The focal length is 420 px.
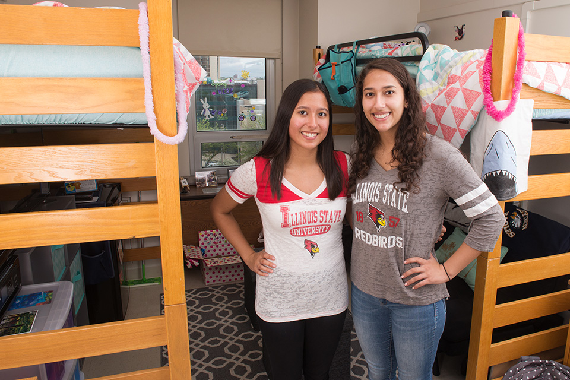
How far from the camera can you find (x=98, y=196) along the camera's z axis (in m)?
2.69

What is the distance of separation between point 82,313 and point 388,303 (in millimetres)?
1861

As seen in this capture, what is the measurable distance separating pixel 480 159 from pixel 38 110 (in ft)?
4.58

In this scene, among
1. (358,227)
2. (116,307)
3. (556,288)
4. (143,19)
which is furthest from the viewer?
(116,307)

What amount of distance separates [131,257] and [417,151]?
9.47 ft

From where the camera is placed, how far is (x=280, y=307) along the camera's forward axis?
4.61ft

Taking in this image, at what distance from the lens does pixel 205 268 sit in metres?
3.32

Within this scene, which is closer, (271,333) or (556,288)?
(271,333)

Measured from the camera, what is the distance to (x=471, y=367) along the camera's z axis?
5.65ft

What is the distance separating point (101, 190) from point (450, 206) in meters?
2.31

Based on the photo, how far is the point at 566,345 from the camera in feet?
5.83

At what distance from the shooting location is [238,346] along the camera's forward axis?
2.50m

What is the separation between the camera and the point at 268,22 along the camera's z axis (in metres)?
3.69

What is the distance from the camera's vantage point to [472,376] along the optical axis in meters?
1.70

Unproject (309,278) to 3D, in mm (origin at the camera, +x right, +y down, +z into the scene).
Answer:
(82, 299, 1409)

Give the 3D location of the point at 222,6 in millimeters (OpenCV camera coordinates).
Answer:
(-532, -1555, 3523)

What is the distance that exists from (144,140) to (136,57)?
2478mm

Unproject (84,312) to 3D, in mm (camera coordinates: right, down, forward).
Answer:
(-1172, 715, 2420)

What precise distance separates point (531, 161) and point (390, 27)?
165cm

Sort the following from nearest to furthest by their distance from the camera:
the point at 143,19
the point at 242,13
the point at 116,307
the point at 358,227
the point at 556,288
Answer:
the point at 143,19 → the point at 358,227 → the point at 556,288 → the point at 116,307 → the point at 242,13

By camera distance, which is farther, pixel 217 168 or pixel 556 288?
pixel 217 168

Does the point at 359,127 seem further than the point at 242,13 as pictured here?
No

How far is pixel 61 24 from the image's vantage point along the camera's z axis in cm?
106
